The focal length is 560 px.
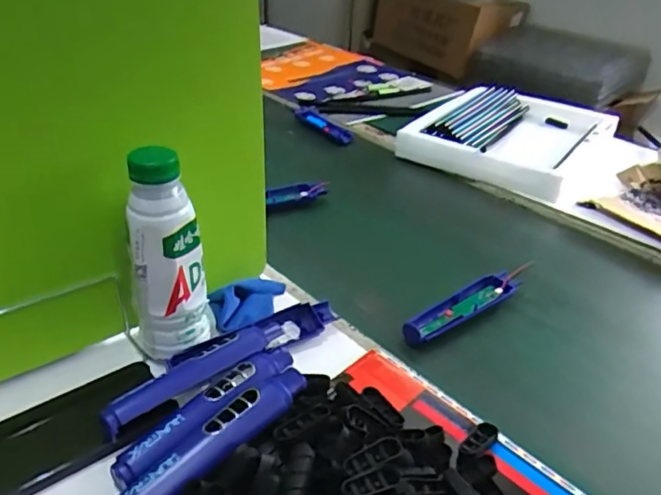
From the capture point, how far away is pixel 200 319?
1.727 feet

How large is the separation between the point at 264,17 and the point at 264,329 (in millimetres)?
2391

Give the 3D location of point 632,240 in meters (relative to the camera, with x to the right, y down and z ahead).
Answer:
(0.429, -0.010, 0.795)

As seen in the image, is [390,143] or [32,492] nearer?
[32,492]

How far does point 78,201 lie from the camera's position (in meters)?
0.457

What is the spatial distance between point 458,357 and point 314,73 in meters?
1.090

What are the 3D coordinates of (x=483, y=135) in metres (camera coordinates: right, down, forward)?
(0.289, -0.211, 1.058)

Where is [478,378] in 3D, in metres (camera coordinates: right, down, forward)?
(0.158, 0.140, 0.599)

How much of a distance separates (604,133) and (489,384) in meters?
0.671

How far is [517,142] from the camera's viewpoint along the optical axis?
1.041 metres

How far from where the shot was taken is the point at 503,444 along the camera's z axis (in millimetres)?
456

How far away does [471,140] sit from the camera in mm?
1030

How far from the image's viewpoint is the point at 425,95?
1319 mm

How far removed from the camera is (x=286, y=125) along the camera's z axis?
1.089 metres

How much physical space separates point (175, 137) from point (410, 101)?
0.932 meters

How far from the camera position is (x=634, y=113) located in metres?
2.484

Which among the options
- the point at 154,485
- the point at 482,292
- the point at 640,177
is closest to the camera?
the point at 154,485

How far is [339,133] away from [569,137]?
44.2 centimetres

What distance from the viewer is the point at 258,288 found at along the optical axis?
60.4 cm

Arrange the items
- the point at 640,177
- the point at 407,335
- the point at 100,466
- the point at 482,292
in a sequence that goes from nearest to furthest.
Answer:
the point at 100,466
the point at 407,335
the point at 482,292
the point at 640,177

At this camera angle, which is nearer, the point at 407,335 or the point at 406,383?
the point at 406,383

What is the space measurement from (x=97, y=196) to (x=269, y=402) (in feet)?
0.731

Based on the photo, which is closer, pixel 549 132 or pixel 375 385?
pixel 375 385
